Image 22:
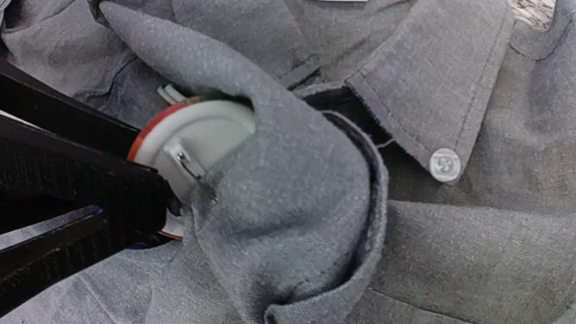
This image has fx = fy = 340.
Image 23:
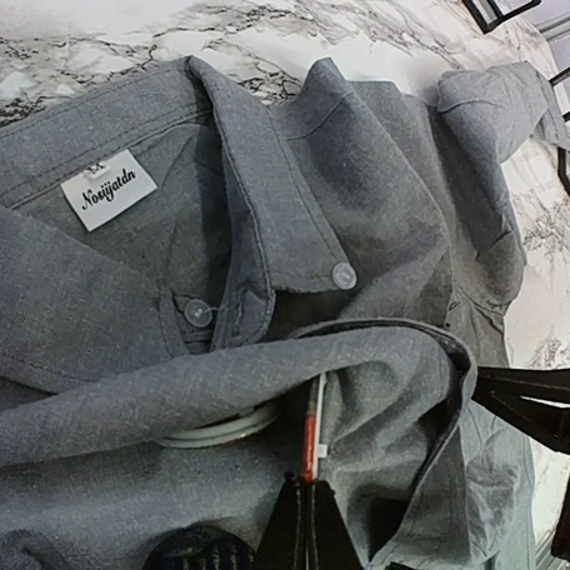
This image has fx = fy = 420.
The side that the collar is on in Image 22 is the right.
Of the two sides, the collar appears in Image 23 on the left.
